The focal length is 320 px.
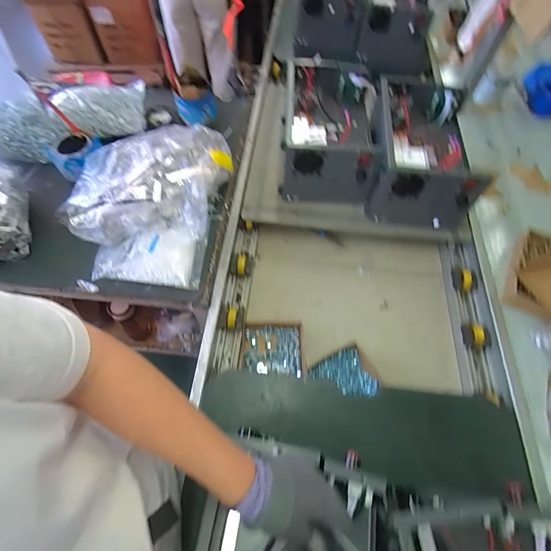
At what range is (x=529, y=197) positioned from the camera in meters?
0.919

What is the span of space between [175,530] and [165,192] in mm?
640

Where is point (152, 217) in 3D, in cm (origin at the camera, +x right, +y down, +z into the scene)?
(-29.2, -13.6, 76.9)

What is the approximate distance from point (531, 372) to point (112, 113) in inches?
48.18

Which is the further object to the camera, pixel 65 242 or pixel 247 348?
pixel 65 242

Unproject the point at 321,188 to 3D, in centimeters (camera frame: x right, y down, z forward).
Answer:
(11.9, -22.7, 84.6)

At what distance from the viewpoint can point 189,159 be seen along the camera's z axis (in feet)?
2.749

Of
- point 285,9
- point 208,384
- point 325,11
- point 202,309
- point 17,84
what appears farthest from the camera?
point 285,9

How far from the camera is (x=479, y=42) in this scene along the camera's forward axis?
3.132 ft

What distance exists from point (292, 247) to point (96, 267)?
48.7 centimetres

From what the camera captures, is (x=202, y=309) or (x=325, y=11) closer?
(x=202, y=309)

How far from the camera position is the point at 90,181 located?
31.18 inches

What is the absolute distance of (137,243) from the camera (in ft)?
2.448

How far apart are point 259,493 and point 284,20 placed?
1.549 meters

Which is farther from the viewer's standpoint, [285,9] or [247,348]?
[285,9]

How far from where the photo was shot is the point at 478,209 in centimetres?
84.3

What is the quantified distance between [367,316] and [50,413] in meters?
0.669

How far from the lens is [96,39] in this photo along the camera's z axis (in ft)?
6.393

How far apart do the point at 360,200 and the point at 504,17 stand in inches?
24.44

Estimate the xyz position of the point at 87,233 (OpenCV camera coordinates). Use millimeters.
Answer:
(-445, -98, 768)

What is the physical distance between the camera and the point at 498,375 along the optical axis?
690 mm

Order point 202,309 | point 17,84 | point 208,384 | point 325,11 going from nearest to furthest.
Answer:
point 208,384 → point 202,309 → point 17,84 → point 325,11

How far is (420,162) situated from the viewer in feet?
2.400
